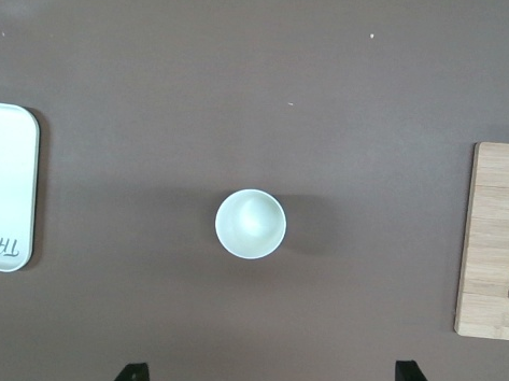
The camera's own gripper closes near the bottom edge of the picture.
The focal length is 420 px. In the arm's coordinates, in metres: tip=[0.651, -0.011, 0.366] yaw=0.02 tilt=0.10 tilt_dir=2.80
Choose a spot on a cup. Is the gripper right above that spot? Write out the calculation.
Cup: pixel (250, 219)
Spot straight below the gripper: (314, 238)
Error right in the picture ~ -0.084 m
Error up in the picture ~ 0.026 m
Picture right, in the arm's axes = (cos(yaw), sin(yaw)) = (cos(0.02), sin(0.02)) = (1.000, 0.020)
Picture up, in the arm's axes = (-sin(yaw), cos(yaw)) = (-0.020, 1.000)
Move = error right * picture right + error up * picture up = -0.084 * (1.000, 0.020) + 0.026 * (-0.020, 1.000) = (-0.085, 0.024) m
Target = tip + move = (0.651, -0.011) + (-0.085, 0.024) = (0.566, 0.013) m
Distance to move = sqrt((-0.085)**2 + 0.024**2) = 0.088 m
Lined up (within 0.02 m)? 0.088 >= 0.02, so no
